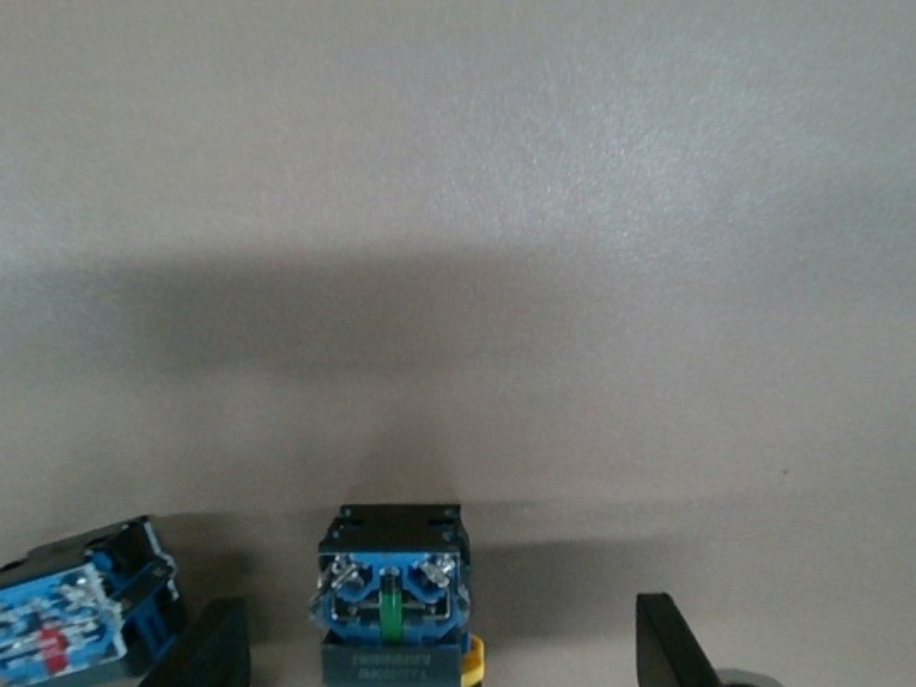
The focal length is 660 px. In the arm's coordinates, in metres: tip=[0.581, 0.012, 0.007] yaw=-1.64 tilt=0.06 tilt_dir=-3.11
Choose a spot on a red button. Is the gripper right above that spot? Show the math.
Red button: at (393, 640)
Spot straight below the gripper: (442, 607)
Offset right in the picture ≈ -0.011 m
Offset up in the picture ≈ -0.001 m
Picture right, in the arm's axes = (cos(yaw), sin(yaw)) = (cos(-1.64), sin(-1.64)) = (-0.069, -0.998)
Picture up, in the arm's axes = (-sin(yaw), cos(yaw)) = (0.998, -0.069)
Move = offset right * picture right + offset up * picture up = -0.011 * (-0.069, -0.998) + (-0.001) * (0.998, -0.069) = (0.000, 0.011) m
New position = tip + move = (0.581, 0.012) + (0.000, 0.011) = (0.581, 0.023) m
Distance to move = sqrt(0.000^2 + 0.011^2) = 0.011 m
Lined up (within 0.02 m)? 0.011 < 0.02, so yes
